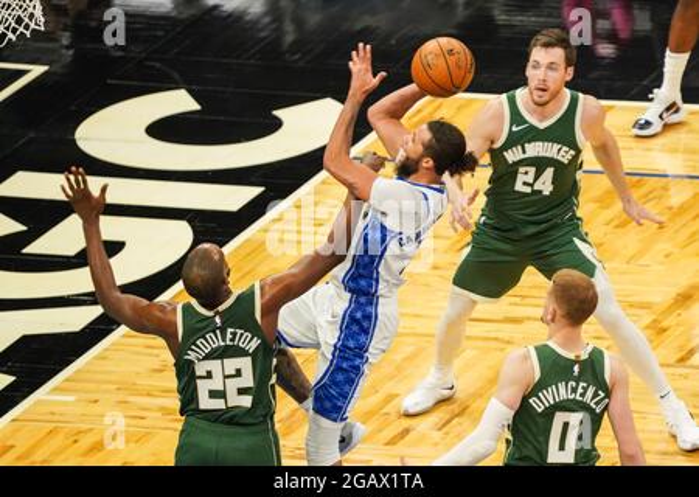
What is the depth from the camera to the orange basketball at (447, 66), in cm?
1804.6
